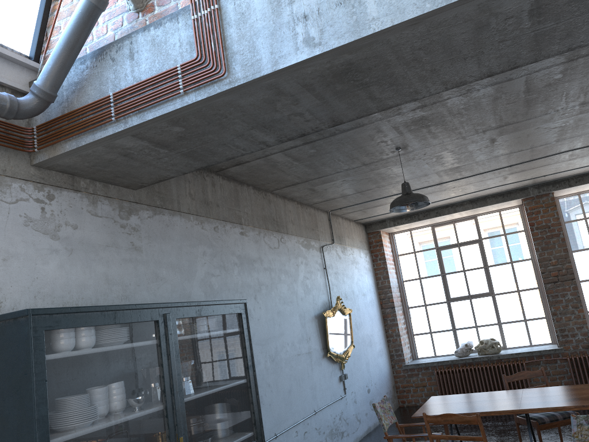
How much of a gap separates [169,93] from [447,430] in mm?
4744

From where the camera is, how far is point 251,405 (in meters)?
4.68

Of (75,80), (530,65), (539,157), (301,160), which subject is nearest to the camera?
(75,80)

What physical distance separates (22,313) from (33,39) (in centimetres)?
231

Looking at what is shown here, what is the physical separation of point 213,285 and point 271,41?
3.21 metres

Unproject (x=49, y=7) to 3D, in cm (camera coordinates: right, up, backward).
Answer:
(-193, 168, -401)

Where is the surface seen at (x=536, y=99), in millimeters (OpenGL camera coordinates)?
(2539, 1277, -5355)

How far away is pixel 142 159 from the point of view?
4008 mm

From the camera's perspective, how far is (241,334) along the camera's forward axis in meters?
4.81

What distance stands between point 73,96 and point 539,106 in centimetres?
470

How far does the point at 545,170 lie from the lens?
8749 mm

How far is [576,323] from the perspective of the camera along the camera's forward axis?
30.8 ft

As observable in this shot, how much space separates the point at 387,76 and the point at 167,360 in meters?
2.54

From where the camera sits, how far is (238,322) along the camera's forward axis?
15.8ft

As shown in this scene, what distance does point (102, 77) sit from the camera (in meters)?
3.56

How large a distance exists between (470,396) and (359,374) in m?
3.33

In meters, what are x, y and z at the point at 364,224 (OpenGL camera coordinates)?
(1.55, -0.07, -11.25)

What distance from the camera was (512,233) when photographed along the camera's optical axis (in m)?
10.7

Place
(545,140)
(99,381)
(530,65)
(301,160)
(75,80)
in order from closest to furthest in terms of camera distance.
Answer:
(99,381) < (75,80) < (530,65) < (301,160) < (545,140)

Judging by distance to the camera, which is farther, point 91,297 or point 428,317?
point 428,317

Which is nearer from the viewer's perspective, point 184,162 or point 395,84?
point 395,84

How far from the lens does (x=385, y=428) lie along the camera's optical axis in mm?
5570

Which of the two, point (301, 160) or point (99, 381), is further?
point (301, 160)
